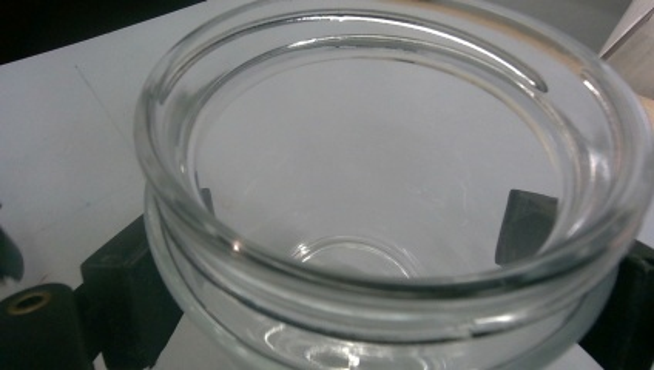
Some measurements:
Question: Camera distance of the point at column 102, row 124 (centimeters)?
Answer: 28.1 cm

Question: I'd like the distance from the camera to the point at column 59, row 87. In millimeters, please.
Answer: 317 mm

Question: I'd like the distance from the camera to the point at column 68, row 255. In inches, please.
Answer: 8.0 in

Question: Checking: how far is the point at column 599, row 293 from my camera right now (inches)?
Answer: 2.8 in

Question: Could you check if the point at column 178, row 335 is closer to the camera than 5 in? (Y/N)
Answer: N

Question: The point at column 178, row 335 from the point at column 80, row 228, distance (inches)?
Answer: 4.2 in

